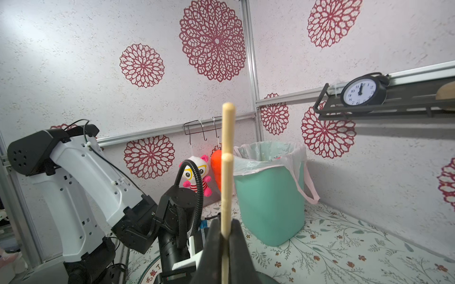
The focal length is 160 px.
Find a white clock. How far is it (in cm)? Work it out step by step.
Pixel: (364, 91)
Edges: (363, 75), (366, 105)
Size in the image = √((366 - 363)² + (105 - 75)²) = 30 px
Actual size ≈ 8.2 cm
Distance from the camera = focal length · actual size / size in the image = 160 · 8.2 / 30 = 43.7 cm
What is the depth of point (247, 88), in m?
0.93
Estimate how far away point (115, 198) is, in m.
0.30
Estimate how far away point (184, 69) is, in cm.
76.4
